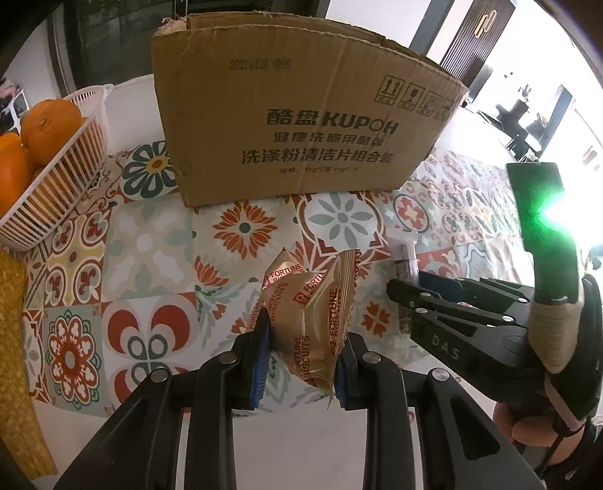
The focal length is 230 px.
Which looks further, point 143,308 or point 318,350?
point 143,308

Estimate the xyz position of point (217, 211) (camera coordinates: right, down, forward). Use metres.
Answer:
(-0.073, -0.040, 0.197)

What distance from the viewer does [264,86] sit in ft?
0.340

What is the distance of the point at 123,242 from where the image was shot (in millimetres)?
166

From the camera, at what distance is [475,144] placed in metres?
0.428

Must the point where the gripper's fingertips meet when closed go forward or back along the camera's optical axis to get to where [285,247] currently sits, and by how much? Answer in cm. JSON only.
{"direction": "forward", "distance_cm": 6.4}

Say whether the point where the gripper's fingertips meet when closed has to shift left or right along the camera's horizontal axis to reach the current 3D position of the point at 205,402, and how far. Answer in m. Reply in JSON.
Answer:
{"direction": "left", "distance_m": 0.027}

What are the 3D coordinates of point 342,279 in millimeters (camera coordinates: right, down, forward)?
(17, 9, 88)

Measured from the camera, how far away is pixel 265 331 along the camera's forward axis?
0.312 ft

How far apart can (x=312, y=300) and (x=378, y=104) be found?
0.452 feet

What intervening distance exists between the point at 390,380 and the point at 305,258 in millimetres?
139

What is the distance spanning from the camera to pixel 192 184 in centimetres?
16.0

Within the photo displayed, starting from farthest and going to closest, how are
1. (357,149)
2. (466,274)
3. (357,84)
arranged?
(466,274)
(357,149)
(357,84)

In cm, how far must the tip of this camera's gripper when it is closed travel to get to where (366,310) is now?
8.0

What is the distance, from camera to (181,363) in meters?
0.141

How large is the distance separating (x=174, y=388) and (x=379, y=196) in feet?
0.828

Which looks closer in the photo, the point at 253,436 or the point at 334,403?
the point at 253,436

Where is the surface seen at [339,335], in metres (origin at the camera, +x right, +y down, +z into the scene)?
(0.015, 0.030, 0.083)

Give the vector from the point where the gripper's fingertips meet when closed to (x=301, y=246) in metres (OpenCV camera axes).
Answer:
(0.003, -0.043, 0.068)

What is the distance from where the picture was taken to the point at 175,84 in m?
0.084

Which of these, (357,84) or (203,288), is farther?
(203,288)

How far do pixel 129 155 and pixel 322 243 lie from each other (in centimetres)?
25.3

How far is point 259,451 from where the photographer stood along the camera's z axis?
4.85 inches

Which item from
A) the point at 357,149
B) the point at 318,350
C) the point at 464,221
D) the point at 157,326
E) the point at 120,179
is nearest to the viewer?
the point at 318,350

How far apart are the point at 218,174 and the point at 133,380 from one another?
0.174 metres

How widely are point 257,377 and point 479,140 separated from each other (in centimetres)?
77.1

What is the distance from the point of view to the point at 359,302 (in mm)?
187
